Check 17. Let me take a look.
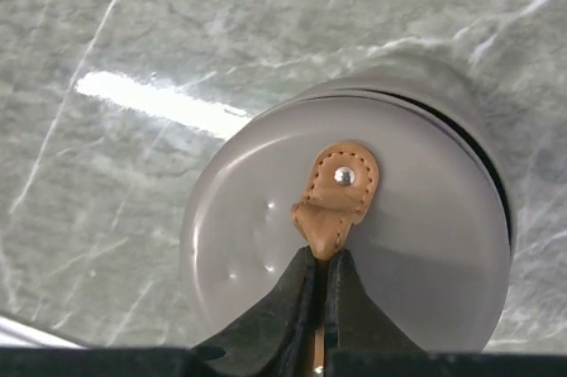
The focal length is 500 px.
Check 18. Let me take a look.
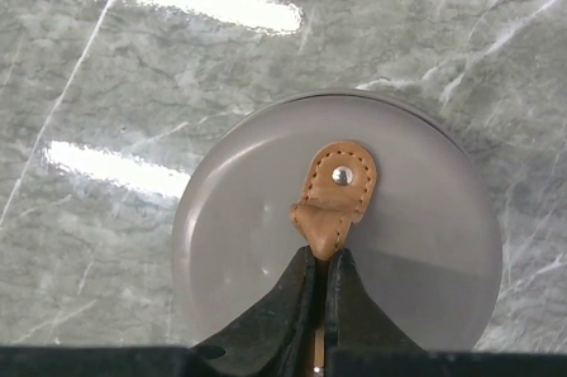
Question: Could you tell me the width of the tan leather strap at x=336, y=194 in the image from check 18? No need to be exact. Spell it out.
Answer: Two centimetres

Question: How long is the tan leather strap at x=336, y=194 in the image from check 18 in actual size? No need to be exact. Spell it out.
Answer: Three centimetres

